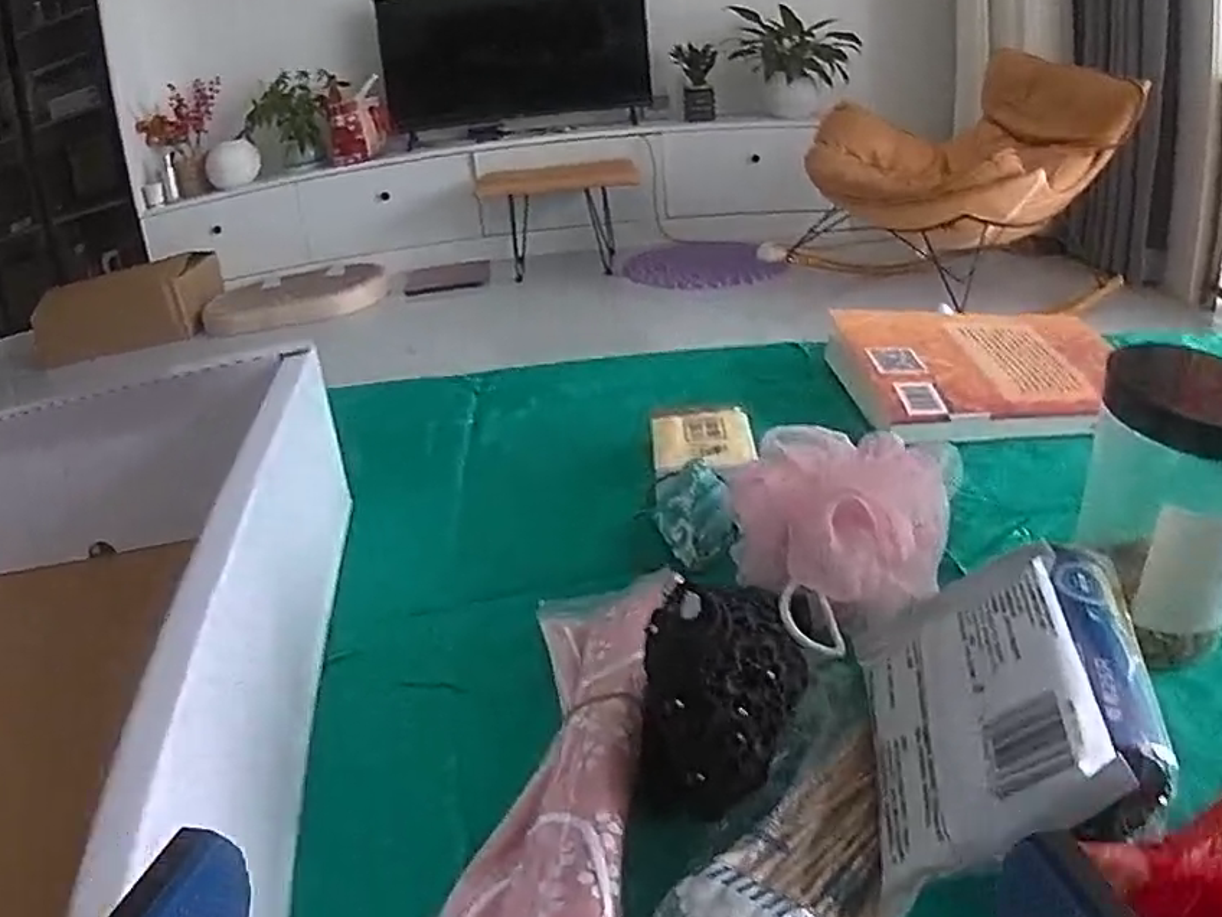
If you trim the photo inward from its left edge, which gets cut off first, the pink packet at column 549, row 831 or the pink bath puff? The pink packet.
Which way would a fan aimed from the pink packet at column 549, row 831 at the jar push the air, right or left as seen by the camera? Right.
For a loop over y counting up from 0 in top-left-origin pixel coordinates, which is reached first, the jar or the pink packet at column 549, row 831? The jar.
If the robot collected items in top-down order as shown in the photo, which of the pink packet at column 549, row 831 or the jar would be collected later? The pink packet.
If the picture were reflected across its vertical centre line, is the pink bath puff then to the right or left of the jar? Right.
